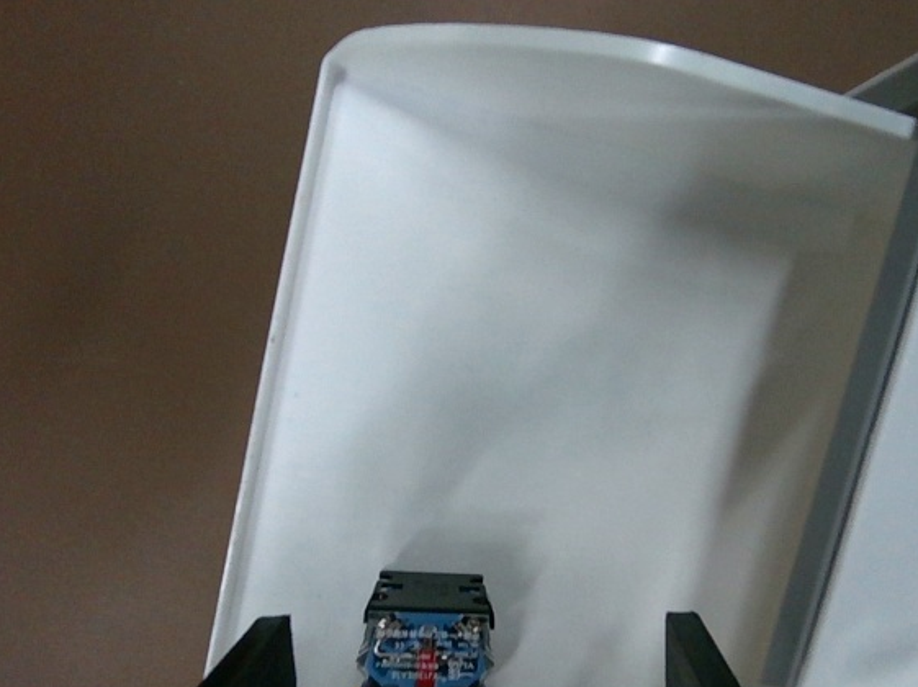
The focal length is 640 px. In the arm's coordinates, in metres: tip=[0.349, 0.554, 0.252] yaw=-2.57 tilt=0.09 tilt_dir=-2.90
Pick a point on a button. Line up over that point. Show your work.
Button: at (424, 660)
Where the gripper would land: (477, 593)
Offset right in the picture: about -0.014 m
Offset up in the picture: about -0.013 m
Picture right, in the arm's axes = (cos(yaw), sin(yaw)) = (cos(-2.57), sin(-2.57)) = (-0.841, -0.541)
Picture up, in the arm's axes = (-sin(yaw), cos(yaw)) = (0.541, -0.841)
Move = offset right * picture right + offset up * picture up = -0.014 * (-0.841, -0.541) + (-0.013) * (0.541, -0.841) = (0.005, 0.019) m
Target = tip + move = (0.349, 0.554) + (0.005, 0.019) = (0.354, 0.573) m
Length of the move = sqrt(0.005^2 + 0.019^2) = 0.01965 m
Lined up already (within 0.02 m)? 0.01965 < 0.02, so yes
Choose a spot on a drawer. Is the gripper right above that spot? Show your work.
Drawer: at (297, 311)
Where the gripper would land: (477, 593)
Offset right in the picture: about -0.050 m
Offset up in the picture: about 0.080 m
Picture right, in the arm's axes = (cos(yaw), sin(yaw)) = (cos(-2.57), sin(-2.57)) = (-0.841, -0.541)
Picture up, in the arm's axes = (-sin(yaw), cos(yaw)) = (0.541, -0.841)
Move = offset right * picture right + offset up * picture up = -0.050 * (-0.841, -0.541) + 0.080 * (0.541, -0.841) = (0.085, -0.040) m
Target = tip + move = (0.349, 0.554) + (0.085, -0.040) = (0.434, 0.514) m
Length of the move = sqrt(0.085^2 + (-0.040)^2) = 0.094 m
Lined up (within 0.02 m)? 0.094 >= 0.02, so no
